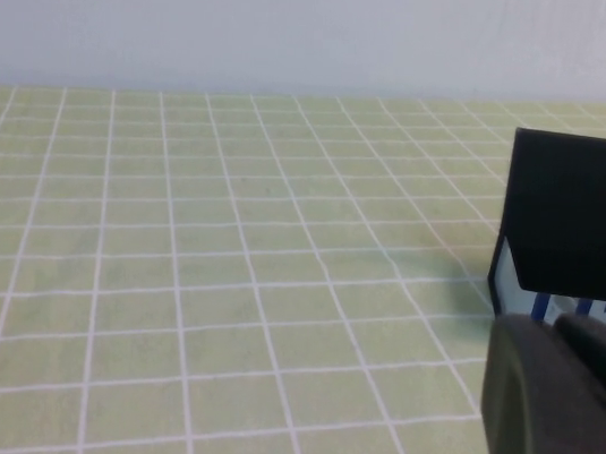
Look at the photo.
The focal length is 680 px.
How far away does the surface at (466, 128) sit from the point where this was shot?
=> Roughly 80.5 centimetres
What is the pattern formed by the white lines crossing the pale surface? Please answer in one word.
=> Grid
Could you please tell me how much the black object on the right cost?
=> Sorry, the photo can't show that.
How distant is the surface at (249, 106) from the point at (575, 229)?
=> Roughly 45.0 centimetres
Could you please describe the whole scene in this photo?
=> The photo shows a pale greenish surface marked with a grid of white lines, with a plain pale wall or panel behind it. On the right, a black panel-like object stands above a light base with some blue parts. A dark, blurry shape, probably part of the gripper, fills the lower right corner.
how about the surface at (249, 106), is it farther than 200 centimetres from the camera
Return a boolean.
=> False
